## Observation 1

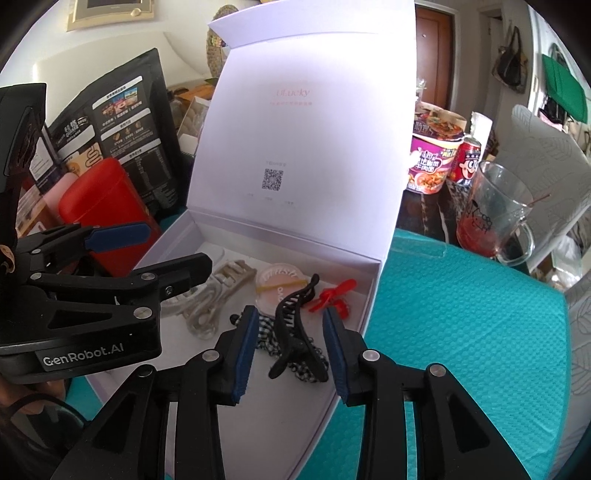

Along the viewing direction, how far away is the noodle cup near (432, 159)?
~256 millimeters.
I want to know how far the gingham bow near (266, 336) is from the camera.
~173 millimeters.
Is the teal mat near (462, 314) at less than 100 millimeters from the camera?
Nope.
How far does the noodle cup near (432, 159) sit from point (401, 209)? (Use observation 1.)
~91 millimeters.
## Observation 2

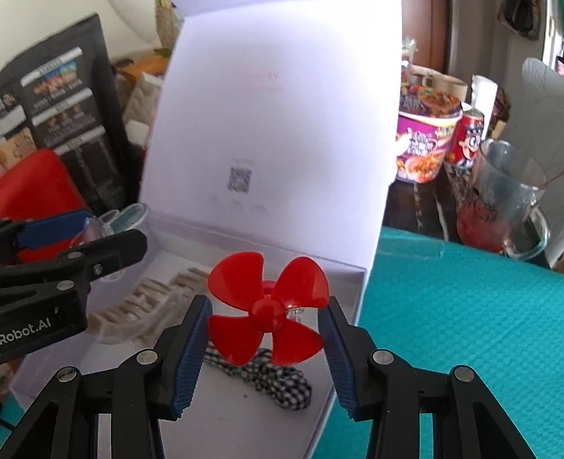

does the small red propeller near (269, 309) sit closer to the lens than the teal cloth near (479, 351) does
Yep.
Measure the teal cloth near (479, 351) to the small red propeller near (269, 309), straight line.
~200 millimeters.
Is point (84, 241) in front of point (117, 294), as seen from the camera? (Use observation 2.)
Yep.
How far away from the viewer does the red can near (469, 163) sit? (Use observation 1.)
~282 millimeters.
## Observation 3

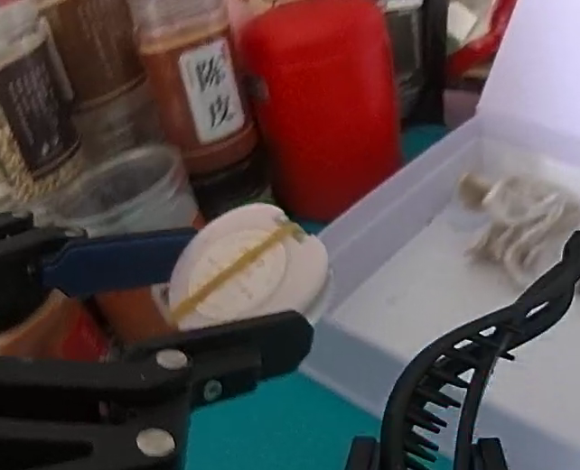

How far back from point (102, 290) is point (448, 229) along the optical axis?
~197 millimeters.
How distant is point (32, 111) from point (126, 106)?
~65 millimeters.
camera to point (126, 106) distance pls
~344 millimeters.
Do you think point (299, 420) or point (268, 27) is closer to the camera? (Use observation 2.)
Point (299, 420).
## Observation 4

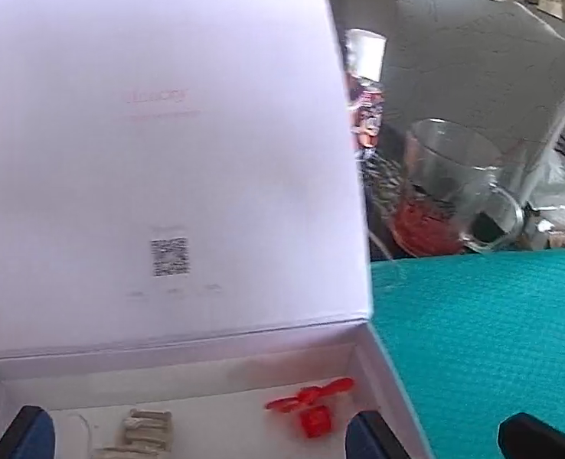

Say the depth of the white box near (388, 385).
~236 millimeters.
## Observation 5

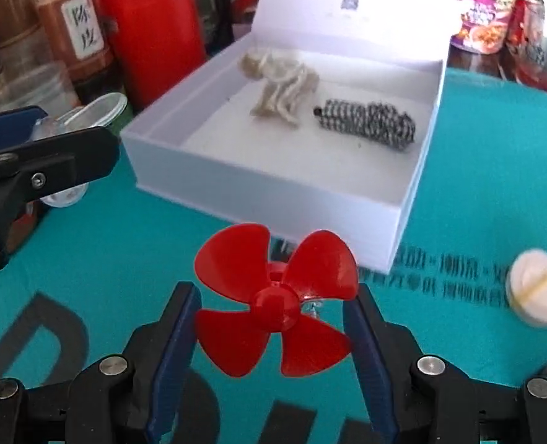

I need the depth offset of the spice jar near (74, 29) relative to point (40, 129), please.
~132 millimeters.
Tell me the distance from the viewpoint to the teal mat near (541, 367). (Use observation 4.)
~308 millimeters.
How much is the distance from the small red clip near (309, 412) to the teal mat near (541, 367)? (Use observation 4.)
~193 millimeters.
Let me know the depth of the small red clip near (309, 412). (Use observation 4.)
~250 millimeters.
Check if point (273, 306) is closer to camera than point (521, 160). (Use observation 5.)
Yep.
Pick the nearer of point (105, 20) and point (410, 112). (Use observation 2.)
Point (410, 112).
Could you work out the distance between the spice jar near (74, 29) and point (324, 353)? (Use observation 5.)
~338 millimeters.
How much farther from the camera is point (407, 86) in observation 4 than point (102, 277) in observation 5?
597 millimeters.
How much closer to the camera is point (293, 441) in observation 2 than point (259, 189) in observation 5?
87 millimeters.
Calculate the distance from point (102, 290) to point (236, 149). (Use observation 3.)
~193 millimeters.
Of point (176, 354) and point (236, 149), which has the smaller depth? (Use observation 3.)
Point (176, 354).
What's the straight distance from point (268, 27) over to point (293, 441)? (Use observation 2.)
~323 millimeters.
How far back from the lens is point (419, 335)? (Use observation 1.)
~173 millimeters.
